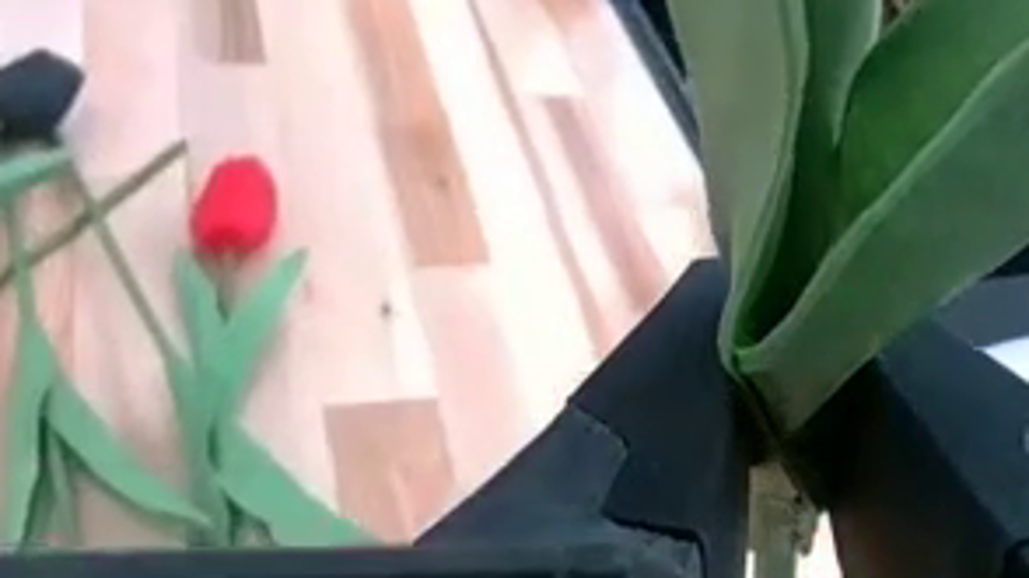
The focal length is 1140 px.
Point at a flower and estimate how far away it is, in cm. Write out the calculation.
Location: (232, 211)
Endpoints: (232, 159), (232, 257)
Size in the image = 257 − 159 = 98 px
True size ≈ 4.2 cm
Depth = focal length × true size ÷ size in the image = 1140 × 4.2 ÷ 98 = 48.9 cm
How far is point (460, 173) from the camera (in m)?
0.582
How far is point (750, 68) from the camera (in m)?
0.089
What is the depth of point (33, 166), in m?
0.467
